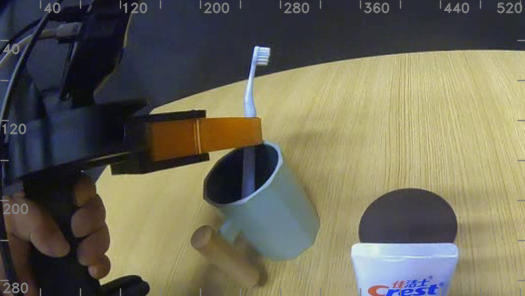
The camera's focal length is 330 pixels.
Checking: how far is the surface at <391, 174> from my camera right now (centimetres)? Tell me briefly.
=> 33.3cm or so.
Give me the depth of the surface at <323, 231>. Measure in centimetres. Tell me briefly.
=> Roughly 31.5cm.
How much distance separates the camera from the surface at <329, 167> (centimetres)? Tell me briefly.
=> It's 39.2cm away.
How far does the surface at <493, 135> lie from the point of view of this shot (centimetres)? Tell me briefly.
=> About 30.9cm.
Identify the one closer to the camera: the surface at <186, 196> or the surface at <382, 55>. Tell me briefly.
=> The surface at <186, 196> is nearer.
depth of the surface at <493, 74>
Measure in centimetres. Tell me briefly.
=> Estimated at 40.9cm.
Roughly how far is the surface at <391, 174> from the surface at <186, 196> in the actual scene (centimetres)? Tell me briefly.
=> Close to 32.5cm.
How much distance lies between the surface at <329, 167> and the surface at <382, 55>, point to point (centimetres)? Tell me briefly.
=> 34.4cm or so.
